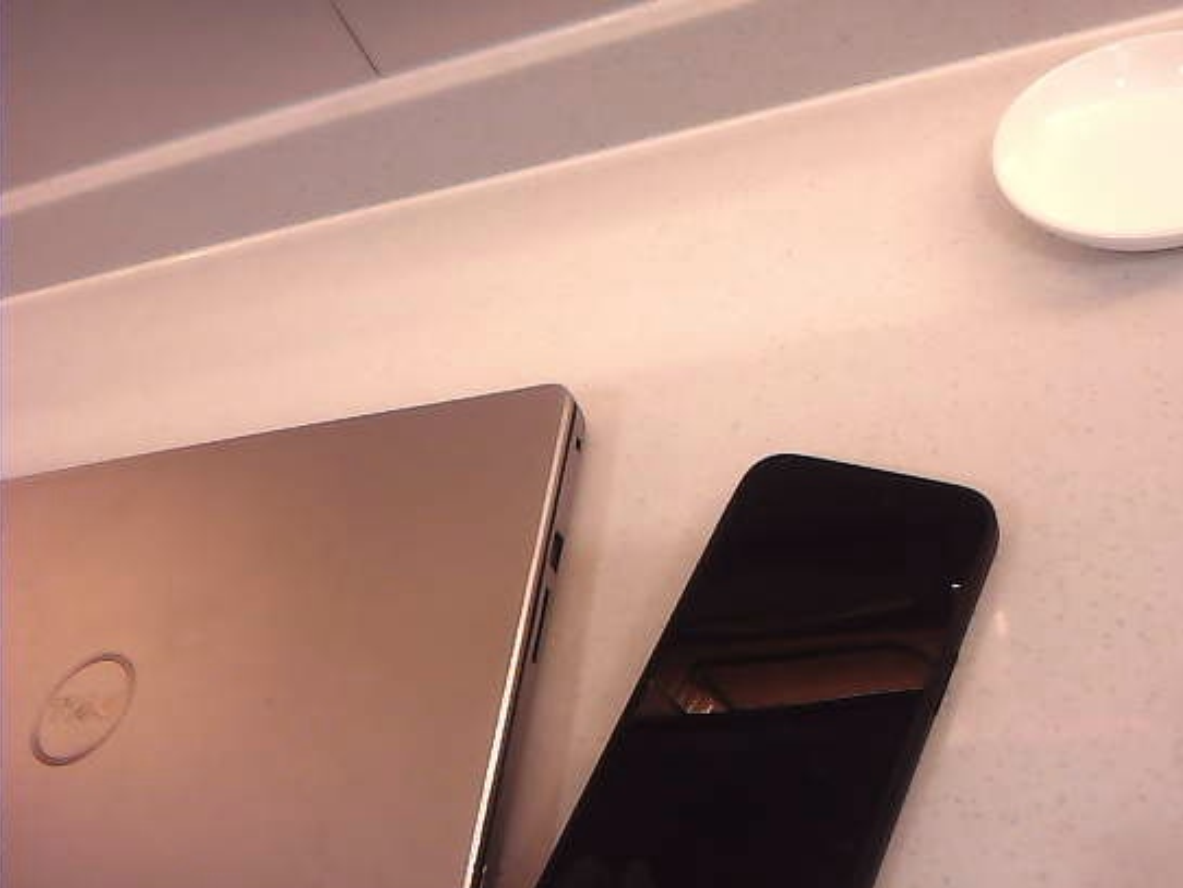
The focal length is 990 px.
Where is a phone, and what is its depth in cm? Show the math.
Pixel: (762, 753)
Opposite edges: (640, 680), (903, 793)
Size in pixels = sqrt((903 - 640)^2 + (793 - 680)^2) = 286 px
True size: about 7.9 cm
Distance = focal length * true size / size in pixels = 990 * 7.9 / 286 = 27.3 cm
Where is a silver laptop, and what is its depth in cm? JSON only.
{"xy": [271, 633], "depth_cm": 32.4}
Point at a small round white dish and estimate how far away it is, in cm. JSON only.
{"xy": [1149, 142], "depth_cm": 34.0}
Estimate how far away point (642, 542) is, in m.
0.32
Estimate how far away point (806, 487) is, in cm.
29.9
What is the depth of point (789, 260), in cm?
37.7
